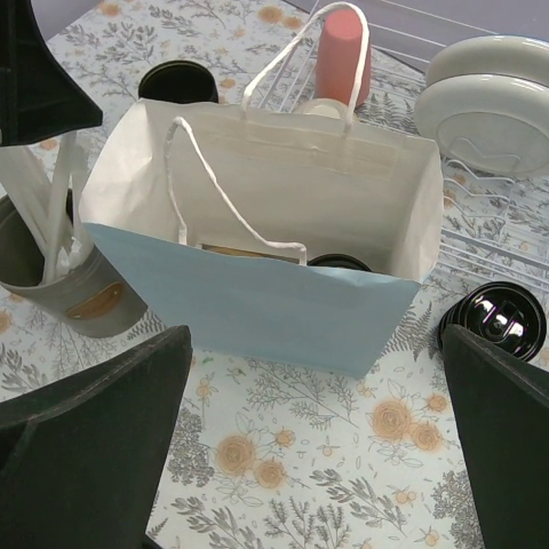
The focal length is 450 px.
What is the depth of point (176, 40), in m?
0.699
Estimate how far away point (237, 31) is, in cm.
71.2
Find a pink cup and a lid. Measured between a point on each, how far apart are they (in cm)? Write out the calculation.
Pink cup: at (337, 56), depth ~ 55.2 cm
Lid: at (503, 313), depth ~ 46.9 cm
Gap in the image plane ~ 35.5 cm
Depth gap = 55.2 - 46.9 = 8.3 cm
Straight-line distance = sqrt(gap in the image plane**2 + depth gap**2) = sqrt(35.5**2 + 8.3**2) = 36.5 cm
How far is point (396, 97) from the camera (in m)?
0.671
